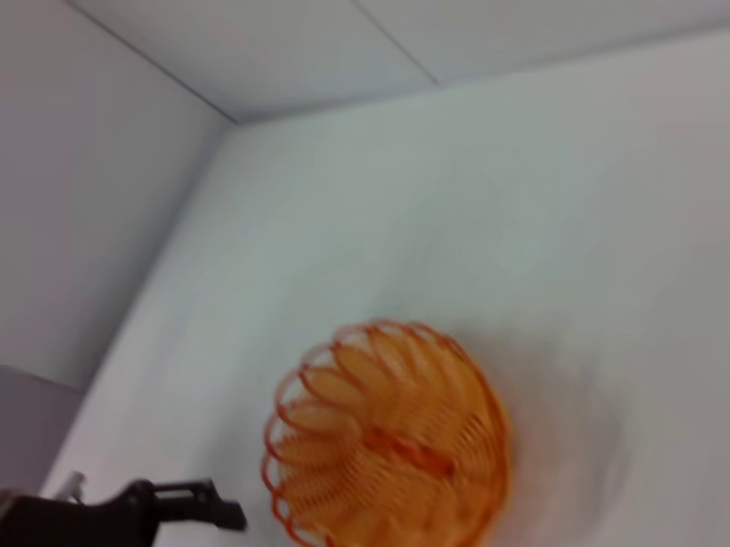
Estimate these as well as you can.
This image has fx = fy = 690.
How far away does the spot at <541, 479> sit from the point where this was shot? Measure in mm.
355 millimeters
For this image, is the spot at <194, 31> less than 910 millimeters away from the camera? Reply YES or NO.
YES
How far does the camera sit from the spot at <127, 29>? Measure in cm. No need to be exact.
77 centimeters
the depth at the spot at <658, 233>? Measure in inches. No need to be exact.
15 inches
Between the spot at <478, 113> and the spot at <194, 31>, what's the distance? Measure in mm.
333 millimeters
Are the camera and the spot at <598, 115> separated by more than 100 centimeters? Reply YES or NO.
NO
